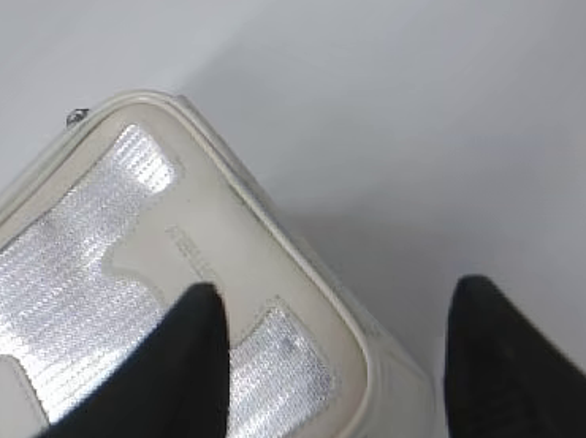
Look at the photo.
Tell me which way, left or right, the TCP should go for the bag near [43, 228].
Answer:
left
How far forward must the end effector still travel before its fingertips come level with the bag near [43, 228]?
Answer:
18.4 centimeters
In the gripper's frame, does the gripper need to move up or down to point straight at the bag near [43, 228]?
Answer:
down
